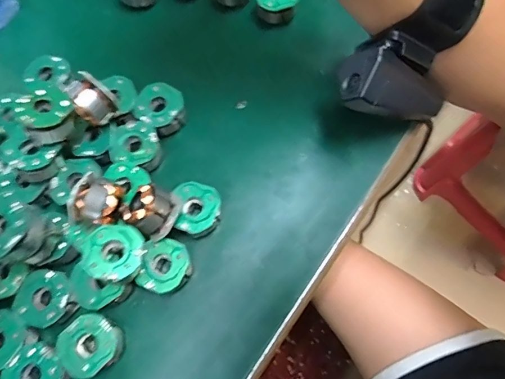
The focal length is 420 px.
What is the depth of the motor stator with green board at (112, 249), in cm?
23.4
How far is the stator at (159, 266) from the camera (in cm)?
25.5
